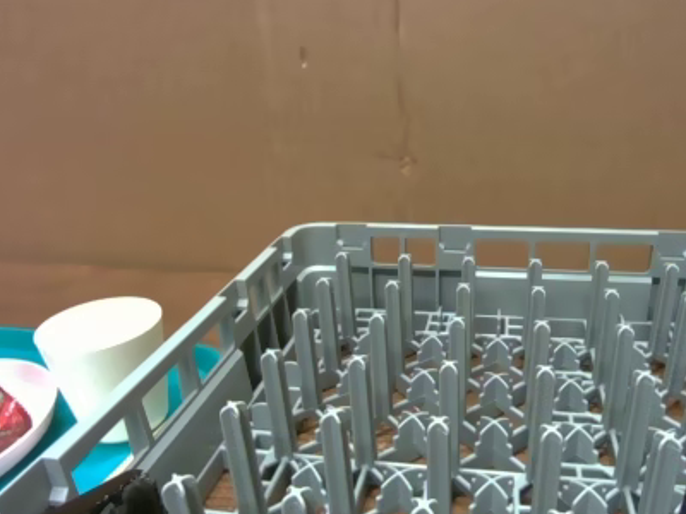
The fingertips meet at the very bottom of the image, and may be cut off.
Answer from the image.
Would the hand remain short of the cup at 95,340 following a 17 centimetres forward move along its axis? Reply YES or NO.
YES
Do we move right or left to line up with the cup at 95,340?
left
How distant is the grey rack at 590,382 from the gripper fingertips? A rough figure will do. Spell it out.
thirty-seven centimetres
